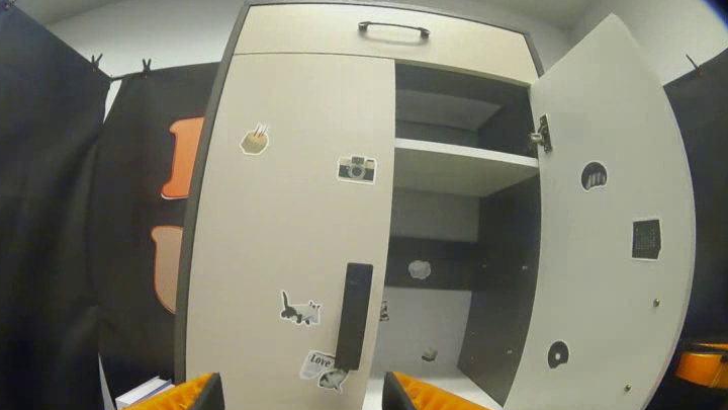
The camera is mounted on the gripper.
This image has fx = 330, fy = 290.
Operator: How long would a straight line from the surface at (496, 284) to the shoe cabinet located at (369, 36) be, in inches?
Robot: 22.0 in.
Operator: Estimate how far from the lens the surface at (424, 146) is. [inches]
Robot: 17.8 in.
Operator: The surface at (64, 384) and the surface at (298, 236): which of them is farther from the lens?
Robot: The surface at (64, 384).
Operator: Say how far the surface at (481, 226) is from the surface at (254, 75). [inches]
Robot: 22.9 in.
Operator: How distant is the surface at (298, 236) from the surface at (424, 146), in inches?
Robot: 8.9 in.
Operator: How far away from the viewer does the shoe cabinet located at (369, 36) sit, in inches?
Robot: 18.4 in.
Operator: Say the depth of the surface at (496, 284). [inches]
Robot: 23.2 in.
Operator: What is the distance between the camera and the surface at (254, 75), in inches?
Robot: 17.2 in.
